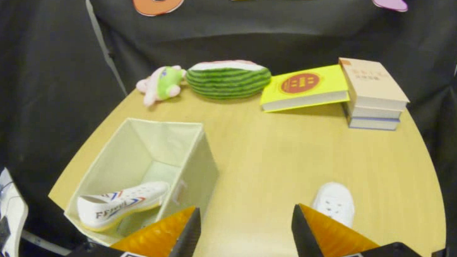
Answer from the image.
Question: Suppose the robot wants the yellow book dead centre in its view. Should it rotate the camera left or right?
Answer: Right.

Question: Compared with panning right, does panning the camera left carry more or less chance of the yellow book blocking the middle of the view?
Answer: Less.

